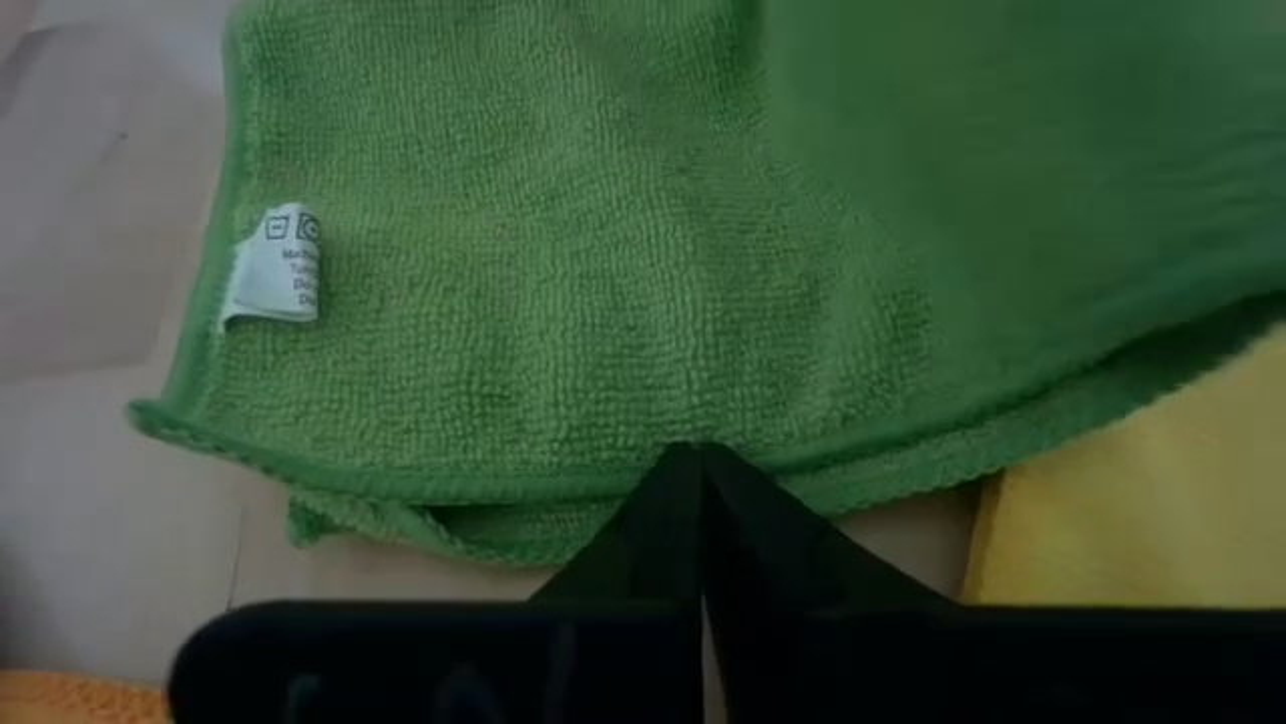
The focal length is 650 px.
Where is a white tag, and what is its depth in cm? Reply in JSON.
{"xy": [278, 254], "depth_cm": 12.5}
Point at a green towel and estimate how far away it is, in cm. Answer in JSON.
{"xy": [850, 238], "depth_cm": 13.0}
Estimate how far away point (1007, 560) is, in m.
0.098
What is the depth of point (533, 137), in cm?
14.4
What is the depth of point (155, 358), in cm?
14.2
